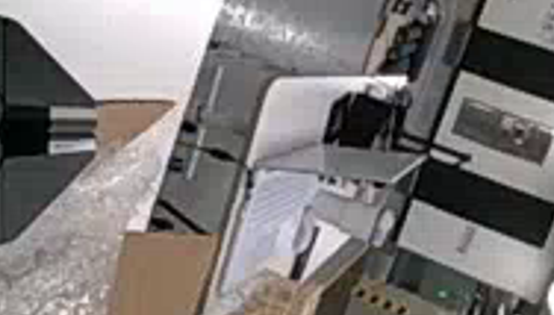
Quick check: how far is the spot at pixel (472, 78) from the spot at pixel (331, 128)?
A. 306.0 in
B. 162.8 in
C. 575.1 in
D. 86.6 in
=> A
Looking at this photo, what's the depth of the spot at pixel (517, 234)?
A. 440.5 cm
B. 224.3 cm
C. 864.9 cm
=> C
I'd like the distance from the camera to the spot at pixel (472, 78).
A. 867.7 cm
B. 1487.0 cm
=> A
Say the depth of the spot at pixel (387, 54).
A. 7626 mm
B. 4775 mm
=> B
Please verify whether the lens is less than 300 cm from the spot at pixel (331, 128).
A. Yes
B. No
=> A
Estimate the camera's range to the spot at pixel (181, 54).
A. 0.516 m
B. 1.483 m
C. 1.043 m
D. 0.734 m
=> A
